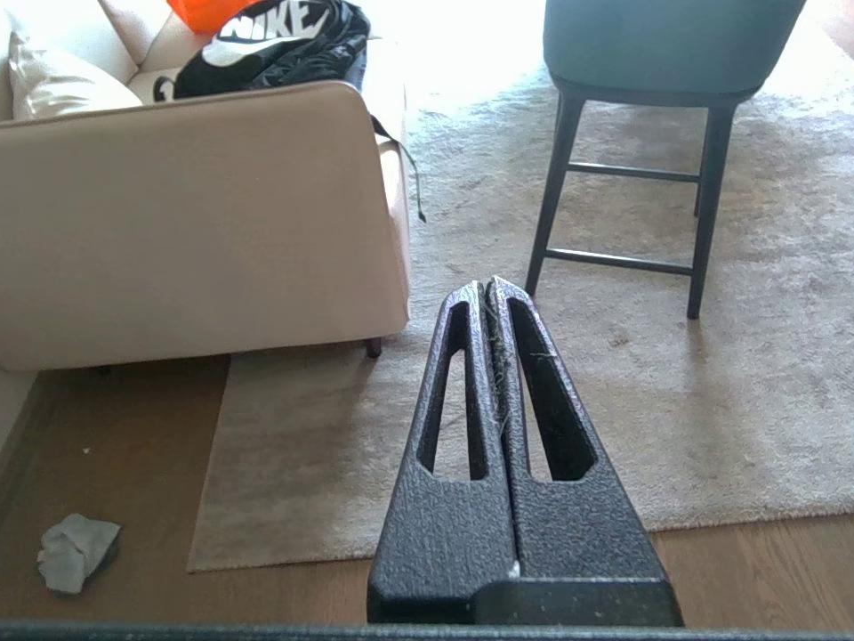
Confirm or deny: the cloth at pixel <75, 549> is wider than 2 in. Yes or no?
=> yes
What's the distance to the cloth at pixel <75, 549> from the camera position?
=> 102.4 cm
